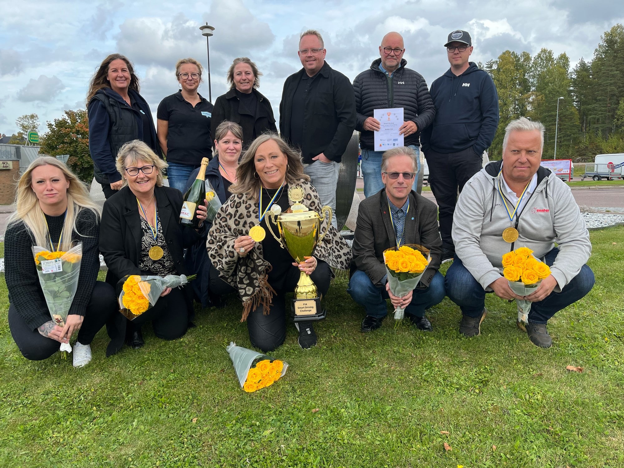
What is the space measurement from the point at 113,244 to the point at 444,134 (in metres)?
3.70

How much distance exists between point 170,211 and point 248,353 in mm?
1458

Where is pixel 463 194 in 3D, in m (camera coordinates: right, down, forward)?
(1.24, -0.33, 3.31)

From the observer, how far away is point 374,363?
2984 millimetres

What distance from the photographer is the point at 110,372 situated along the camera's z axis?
302 cm

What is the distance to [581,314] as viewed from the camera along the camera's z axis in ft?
12.2

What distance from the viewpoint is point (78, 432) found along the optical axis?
2381 mm

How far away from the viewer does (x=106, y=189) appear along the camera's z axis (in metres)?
4.45

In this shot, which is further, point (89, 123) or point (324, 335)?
point (89, 123)

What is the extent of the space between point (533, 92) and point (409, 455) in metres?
53.1

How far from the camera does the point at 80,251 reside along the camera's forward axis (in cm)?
311

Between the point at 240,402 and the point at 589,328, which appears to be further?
the point at 589,328

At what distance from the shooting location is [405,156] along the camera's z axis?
326cm

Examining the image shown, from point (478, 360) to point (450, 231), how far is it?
2460mm

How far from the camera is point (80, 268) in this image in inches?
125

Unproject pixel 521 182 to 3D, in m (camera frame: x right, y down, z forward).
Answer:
(1.64, -0.40, 3.17)

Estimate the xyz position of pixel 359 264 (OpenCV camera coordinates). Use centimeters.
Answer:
(40, 26, 340)

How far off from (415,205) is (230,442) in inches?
88.9

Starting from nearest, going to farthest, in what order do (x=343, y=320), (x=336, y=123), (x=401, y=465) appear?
1. (x=401, y=465)
2. (x=343, y=320)
3. (x=336, y=123)

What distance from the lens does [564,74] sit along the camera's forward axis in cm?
4744

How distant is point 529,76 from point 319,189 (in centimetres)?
5544

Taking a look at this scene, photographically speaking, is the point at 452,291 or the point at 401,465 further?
the point at 452,291

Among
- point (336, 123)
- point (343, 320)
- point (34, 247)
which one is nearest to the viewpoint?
point (34, 247)
